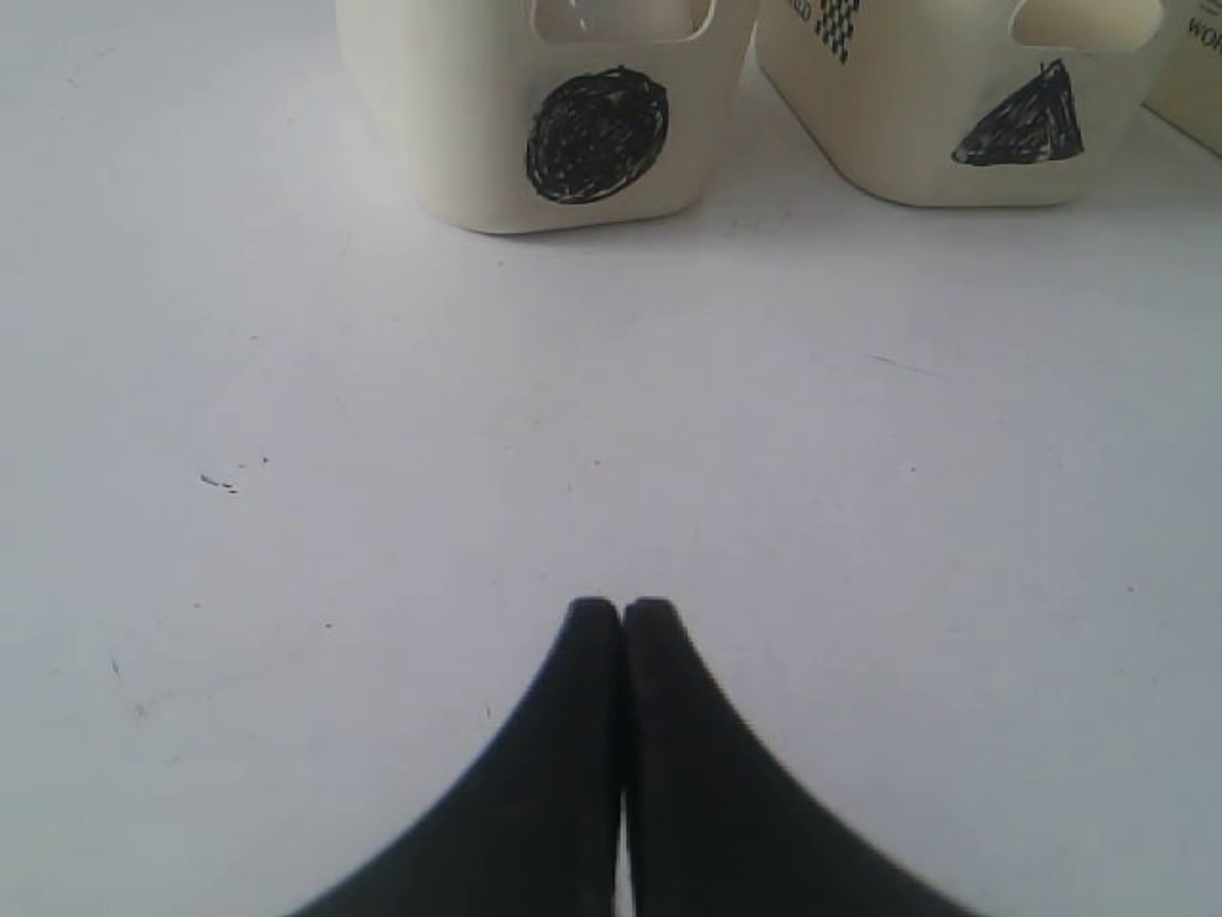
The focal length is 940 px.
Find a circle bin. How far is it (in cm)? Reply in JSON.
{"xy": [554, 94], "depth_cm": 43.5}
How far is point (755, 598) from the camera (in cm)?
32.1
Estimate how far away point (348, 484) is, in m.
0.338
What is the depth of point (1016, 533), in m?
0.363
